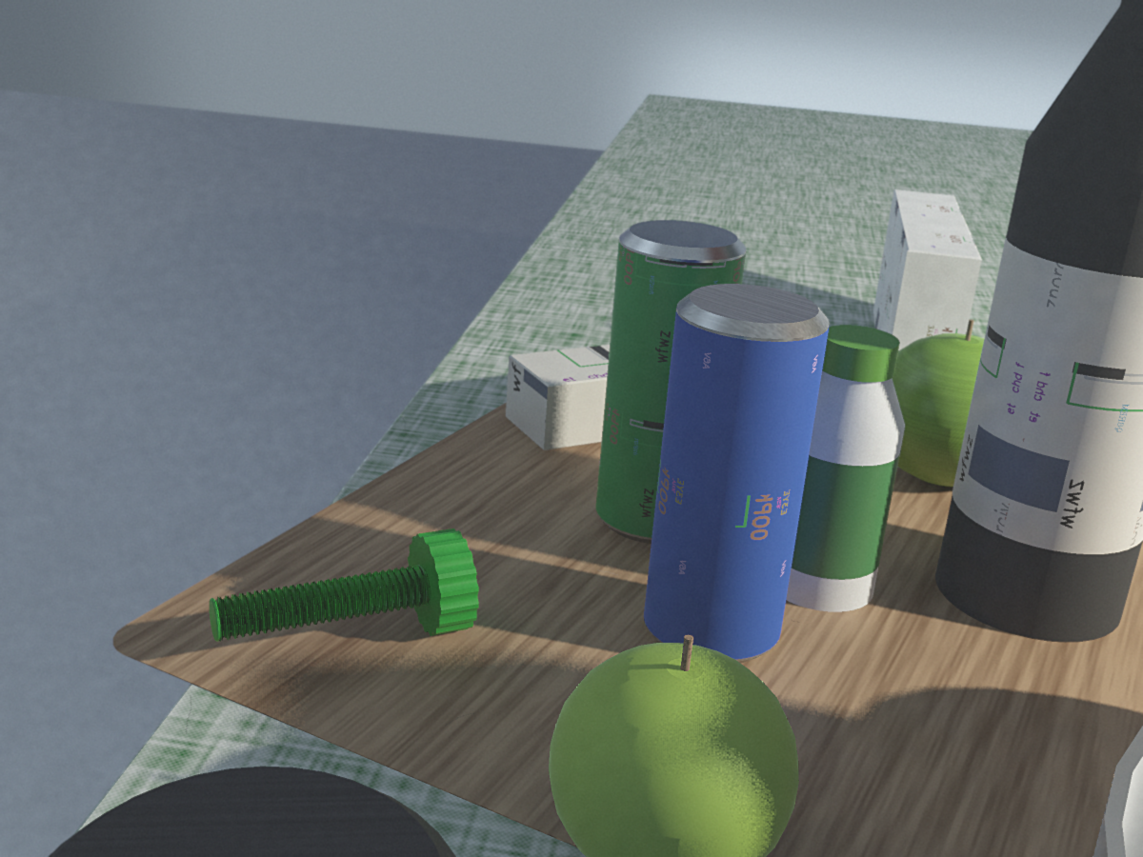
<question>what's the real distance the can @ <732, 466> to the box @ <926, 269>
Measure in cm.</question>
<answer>~33.3 cm.</answer>
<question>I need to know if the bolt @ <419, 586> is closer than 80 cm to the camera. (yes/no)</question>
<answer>Yes.</answer>
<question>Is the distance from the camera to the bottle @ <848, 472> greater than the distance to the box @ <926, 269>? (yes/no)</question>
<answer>No.</answer>
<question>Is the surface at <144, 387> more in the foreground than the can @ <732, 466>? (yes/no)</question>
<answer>No.</answer>
